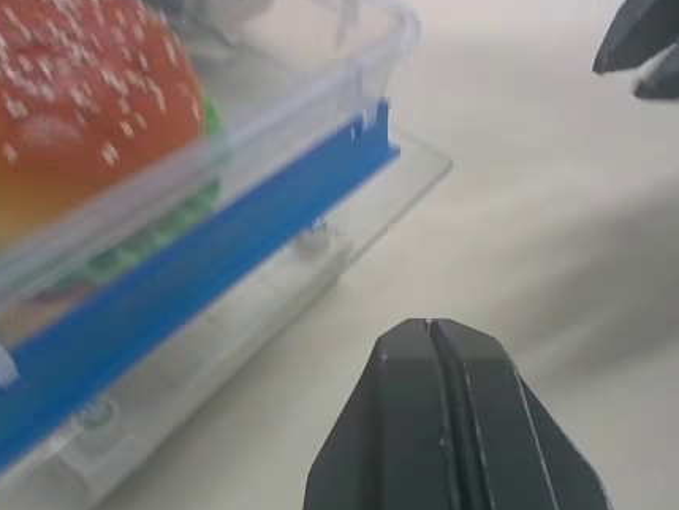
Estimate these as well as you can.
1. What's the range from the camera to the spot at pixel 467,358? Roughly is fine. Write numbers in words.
eight centimetres
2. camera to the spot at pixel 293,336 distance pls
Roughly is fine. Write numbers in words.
twenty-two centimetres
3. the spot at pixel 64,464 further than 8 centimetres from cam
yep
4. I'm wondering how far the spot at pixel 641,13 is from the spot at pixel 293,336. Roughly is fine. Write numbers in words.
fifteen centimetres
